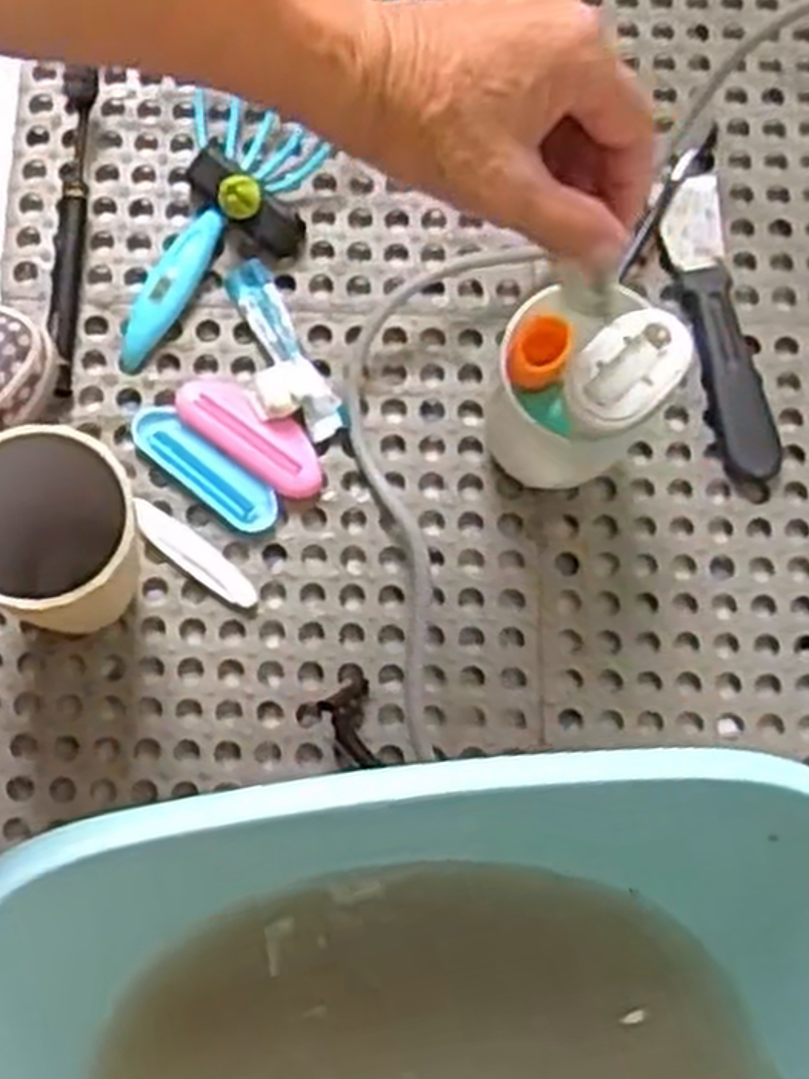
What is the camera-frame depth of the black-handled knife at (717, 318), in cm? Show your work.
Edges: (693, 164), (761, 493)
Actual size across the line of sight ≈ 17.6 cm
Size in the image = sqrt((761 - 693)^2 + (493 - 164)^2) = 336 px
Focal length ≈ 1220 px
Depth = focal length * actual size / size in the image = 1220 * 17.6 / 336 = 63.9 cm
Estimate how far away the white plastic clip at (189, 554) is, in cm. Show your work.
Edges: (133, 505), (258, 603)
Actual size across the line of sight ≈ 8.0 cm
Size in the image = sqrt((258 - 133)^2 + (603 - 505)^2) = 159 px
Depth = focal length * actual size / size in the image = 1220 * 8.0 / 159 = 61.4 cm
